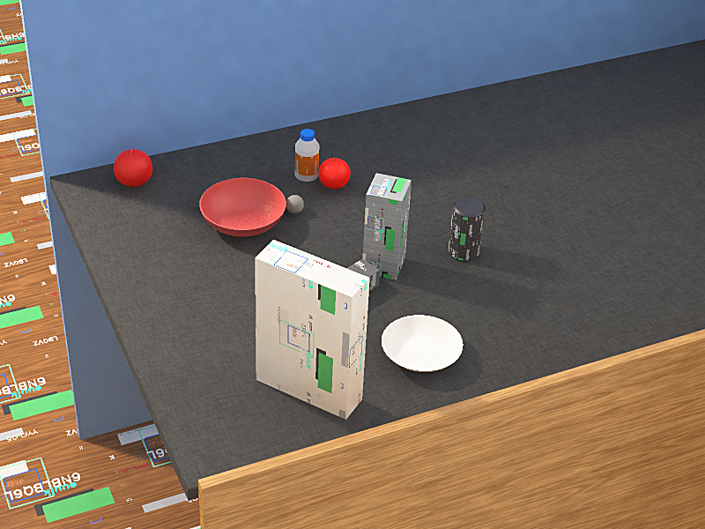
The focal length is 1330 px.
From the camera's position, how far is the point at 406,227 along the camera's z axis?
2.684 metres

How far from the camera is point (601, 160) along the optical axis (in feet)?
10.001

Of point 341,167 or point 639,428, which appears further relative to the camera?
point 341,167

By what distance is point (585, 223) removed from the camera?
286.5 centimetres

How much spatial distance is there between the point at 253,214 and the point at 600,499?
928mm

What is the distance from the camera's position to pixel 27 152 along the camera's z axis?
4.423 metres

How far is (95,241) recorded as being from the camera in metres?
2.754

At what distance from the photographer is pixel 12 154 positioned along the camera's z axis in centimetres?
441.2

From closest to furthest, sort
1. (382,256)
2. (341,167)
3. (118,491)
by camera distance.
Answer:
(382,256) < (341,167) < (118,491)

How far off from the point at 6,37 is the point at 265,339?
3011 mm

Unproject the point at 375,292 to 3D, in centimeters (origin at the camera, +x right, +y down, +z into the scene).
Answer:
(4.7, 5.6, 266.4)

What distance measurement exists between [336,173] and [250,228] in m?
0.265

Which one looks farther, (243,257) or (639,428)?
(243,257)

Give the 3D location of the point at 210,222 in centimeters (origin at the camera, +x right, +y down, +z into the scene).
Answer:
(-29.4, -8.6, 274.3)

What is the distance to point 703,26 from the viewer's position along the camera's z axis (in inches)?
136.47

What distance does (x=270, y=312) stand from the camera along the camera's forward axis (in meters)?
2.332

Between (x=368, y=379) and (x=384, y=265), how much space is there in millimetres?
297
